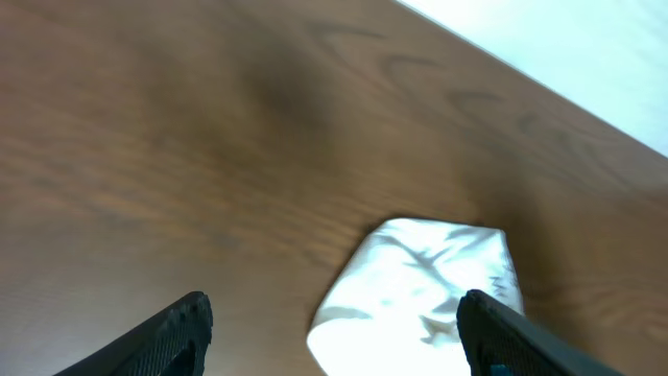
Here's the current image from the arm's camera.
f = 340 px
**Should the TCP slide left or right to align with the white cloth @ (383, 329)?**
Right.

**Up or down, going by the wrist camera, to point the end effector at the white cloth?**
Down.

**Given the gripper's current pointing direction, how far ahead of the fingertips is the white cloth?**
About 13.5 cm.

